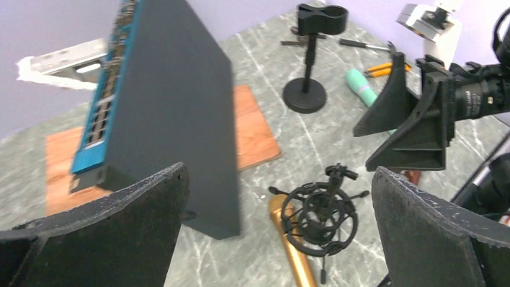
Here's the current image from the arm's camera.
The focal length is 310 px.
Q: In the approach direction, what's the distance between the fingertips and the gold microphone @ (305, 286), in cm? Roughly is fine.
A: The gold microphone @ (305, 286): 4 cm.
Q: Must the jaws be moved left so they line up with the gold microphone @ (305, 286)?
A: nope
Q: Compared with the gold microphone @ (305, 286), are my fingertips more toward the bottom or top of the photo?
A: The fingertips are nearer the top of the photo than the gold microphone @ (305, 286).
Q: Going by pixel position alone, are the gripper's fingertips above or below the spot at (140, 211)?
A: In the picture, the gripper's fingertips are above the spot at (140, 211).
